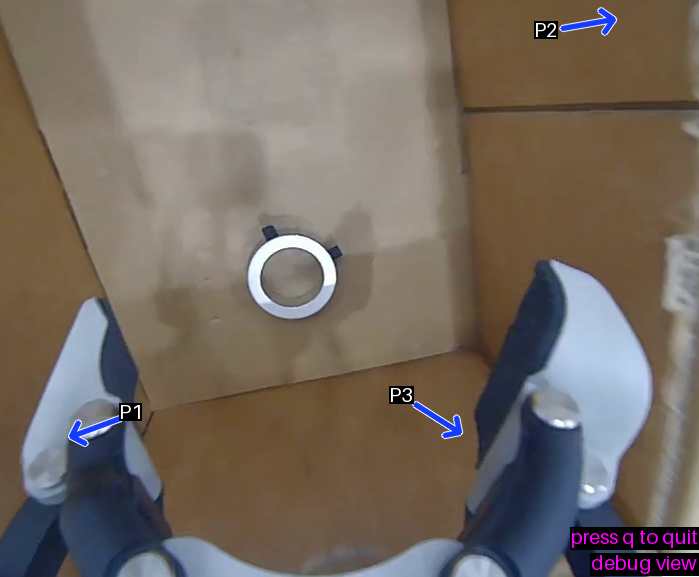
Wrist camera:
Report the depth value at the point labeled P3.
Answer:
22.1 centimetres
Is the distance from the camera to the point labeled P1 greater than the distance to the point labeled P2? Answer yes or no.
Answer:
No
